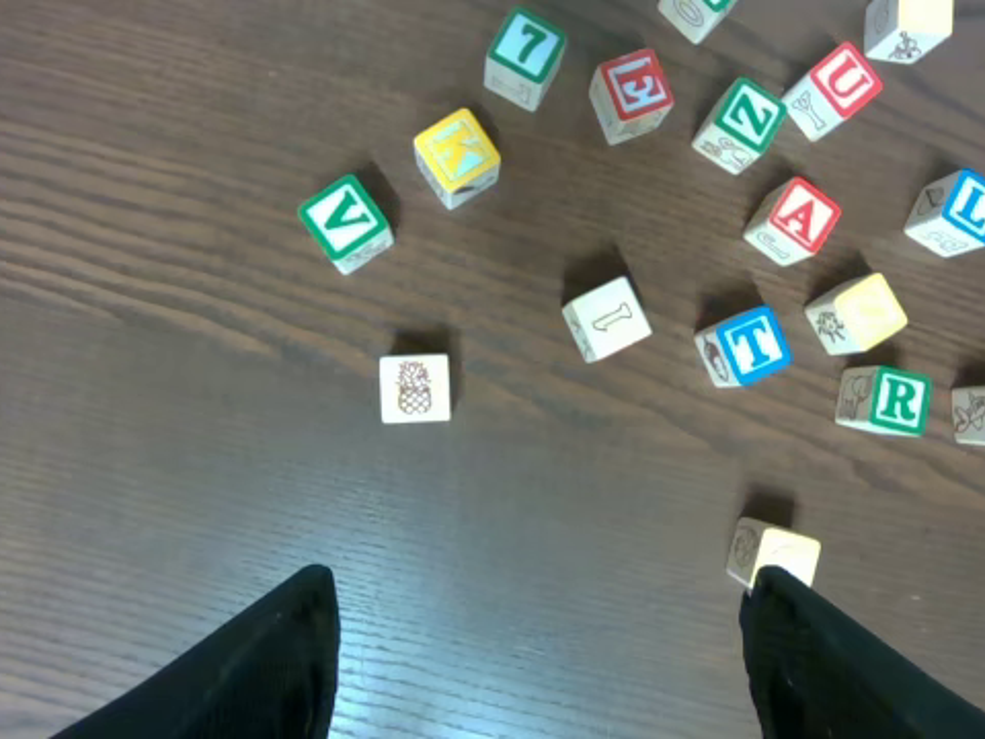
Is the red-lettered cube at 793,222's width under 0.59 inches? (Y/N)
N.

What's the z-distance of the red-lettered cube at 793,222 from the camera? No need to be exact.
13 inches.

